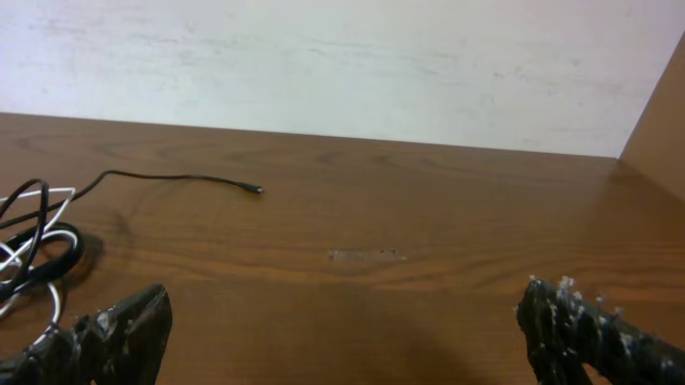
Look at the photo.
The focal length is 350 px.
Distance of the spot at <282, 321> relative to the wooden side panel located at <658, 118>? Roughly is fine. Use a full sentence. distance from the wooden side panel located at <658, 118> to the spot at <282, 321> is roughly 695 millimeters
Please verify whether the lens is less than 1000 millimeters from the spot at <623, 102>. Yes
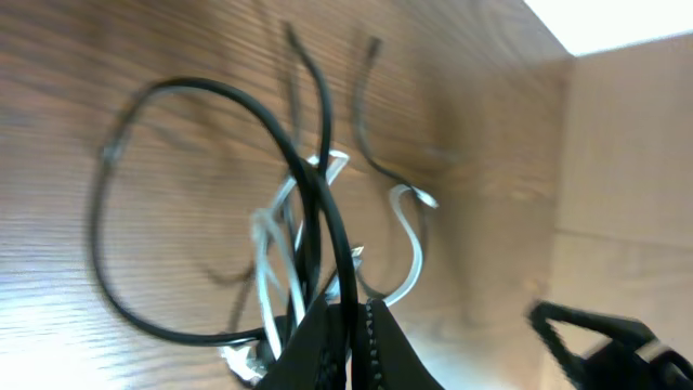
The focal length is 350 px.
Distance of the spot at <468, 57> relative to the spot at <234, 172>? Roughly is fine. Use a full sentence. distance from the spot at <234, 172> to the spot at <468, 57> is roughly 390 millimeters
Please verify whether the lens is less than 500 millimeters from the spot at <234, 172>. Yes
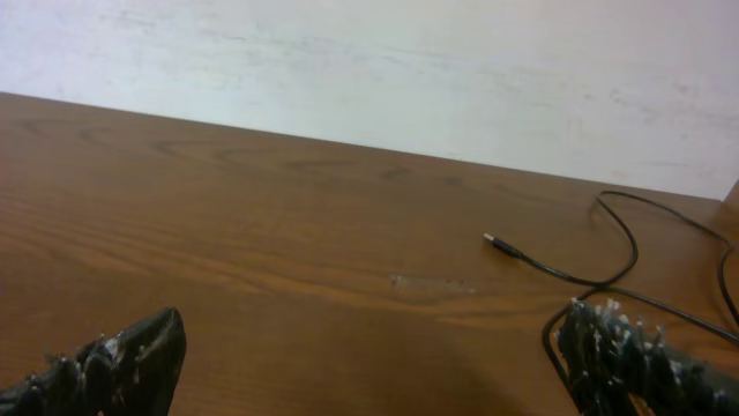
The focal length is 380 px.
Distance of the pale wall located at <370, 69> relative to the spot at <107, 97>? Roughly is fine. Use a full sentence. distance from the spot at <107, 97> to the pale wall located at <370, 69> is roughly 434 millimeters
Please verify whether the lens is less than 1000 millimeters from the pale wall located at <370, 69>. Yes
